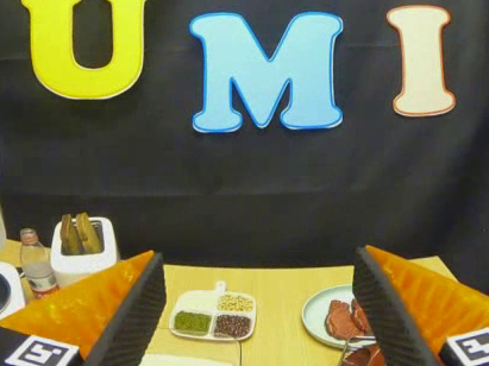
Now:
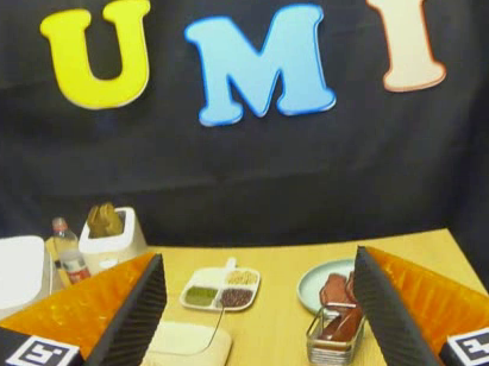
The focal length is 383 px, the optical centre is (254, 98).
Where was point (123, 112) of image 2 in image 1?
[106, 106]
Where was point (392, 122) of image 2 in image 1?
[395, 147]
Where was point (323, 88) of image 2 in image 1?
[331, 104]
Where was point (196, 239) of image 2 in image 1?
[178, 256]
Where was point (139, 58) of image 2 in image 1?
[134, 47]
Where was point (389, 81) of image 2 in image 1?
[399, 104]
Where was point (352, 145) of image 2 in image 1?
[352, 167]
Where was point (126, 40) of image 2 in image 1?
[122, 25]
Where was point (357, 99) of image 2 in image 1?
[364, 119]
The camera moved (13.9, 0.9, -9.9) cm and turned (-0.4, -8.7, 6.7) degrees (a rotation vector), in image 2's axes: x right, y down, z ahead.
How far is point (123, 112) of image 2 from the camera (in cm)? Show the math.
Same point in image 1: (106, 106)
Lens distortion: too large to triangulate
Depth ≈ 97.2 cm
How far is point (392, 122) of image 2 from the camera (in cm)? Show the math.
Same point in image 1: (395, 147)
Lens distortion: too large to triangulate
Depth ≈ 92.2 cm
